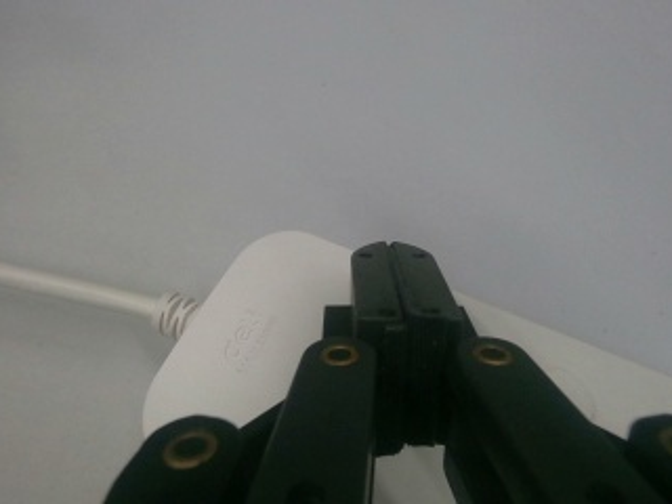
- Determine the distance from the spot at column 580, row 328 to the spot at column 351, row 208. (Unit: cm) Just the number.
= 8.7
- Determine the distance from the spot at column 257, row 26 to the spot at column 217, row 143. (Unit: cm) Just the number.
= 8.3
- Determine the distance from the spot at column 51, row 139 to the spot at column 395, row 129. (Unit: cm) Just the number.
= 14.8
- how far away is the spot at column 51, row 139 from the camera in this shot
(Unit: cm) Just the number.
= 19.6
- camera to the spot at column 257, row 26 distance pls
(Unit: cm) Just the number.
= 23.3
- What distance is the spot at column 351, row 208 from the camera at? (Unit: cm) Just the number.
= 17.1
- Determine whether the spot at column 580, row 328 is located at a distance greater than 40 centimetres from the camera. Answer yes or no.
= no
